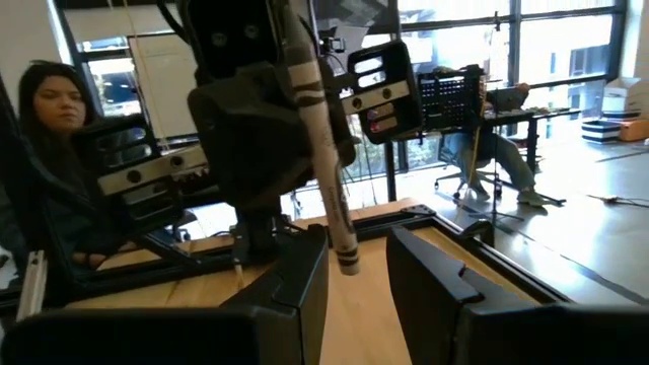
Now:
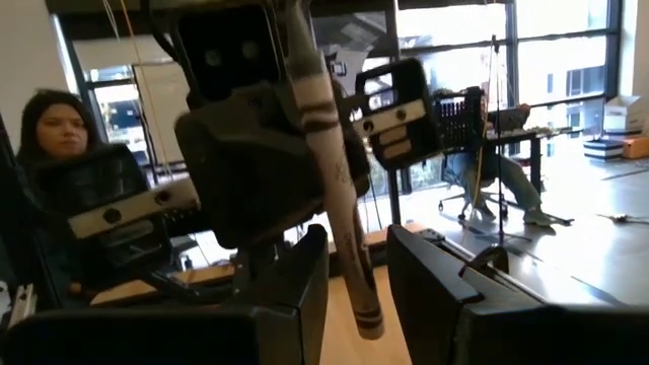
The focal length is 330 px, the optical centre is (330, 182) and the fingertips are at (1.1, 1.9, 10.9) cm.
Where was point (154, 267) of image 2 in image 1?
[168, 222]
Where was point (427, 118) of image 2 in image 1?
[410, 96]
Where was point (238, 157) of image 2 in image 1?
[244, 128]
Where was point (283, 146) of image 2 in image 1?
[280, 117]
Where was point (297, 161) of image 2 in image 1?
[291, 129]
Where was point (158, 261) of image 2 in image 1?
[173, 218]
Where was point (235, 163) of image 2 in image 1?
[241, 134]
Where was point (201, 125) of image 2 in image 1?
[209, 99]
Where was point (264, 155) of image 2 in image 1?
[266, 127]
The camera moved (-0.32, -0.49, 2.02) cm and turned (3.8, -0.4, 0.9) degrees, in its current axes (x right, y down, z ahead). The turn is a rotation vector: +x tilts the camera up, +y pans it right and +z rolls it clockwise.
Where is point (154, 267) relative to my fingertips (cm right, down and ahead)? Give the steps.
Same point in image 1: (168, 222)
Lens distortion: small
With the camera's turn undone = (168, 222) rotated by (-3.8, 0.4, -0.9) degrees = (170, 247)
Shift in y = 247 - 267 = -20 px
Pixels from centre = 247 - 182 = 65 px
Depth = (focal length · move down - pixels from centre · move ahead) / shift = (330 · (-0.49) - 65 · 2.02) / (-20) = (-161.7 - 131.3) / (-20) = -293 / (-20) = 14.7 cm
Right of the camera = (x - centre x) · depth / focal length = (154 - 330) · 14.7 / 330 = -7.8 cm
Down from the camera = (y - centre y) · depth / focal length = (267 - 182) · 14.7 / 330 = 3.8 cm
Offset = (right, down, depth) - fingertips = (-7.8, 3.8, 14.7) - (1.1, 1.9, 10.9) = (-8.9, 1.9, 3.8) cm
Would the fingertips close on that exact spot? no
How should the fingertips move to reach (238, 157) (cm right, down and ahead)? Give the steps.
Same point in image 1: (244, 128)
Lens distortion: small
With the camera's turn undone = (244, 128) rotated by (-3.8, 0.4, -0.9) degrees = (247, 152)
Shift in x = 247 - 238 = 9 px, too small to triangulate
Estimated depth ≈ 11.7 cm
Right of the camera = (x - centre x) · depth / focal length = (238 - 330) · 11.7 / 330 = -3.3 cm
Down from the camera = (y - centre y) · depth / focal length = (157 - 182) · 11.7 / 330 = -0.9 cm
Offset = (right, down, depth) - fingertips = (-3.3, -0.9, 11.7) - (1.1, 1.9, 10.9) = (-4.4, -2.8, 0.8) cm
Would the fingertips close on that exact spot? no
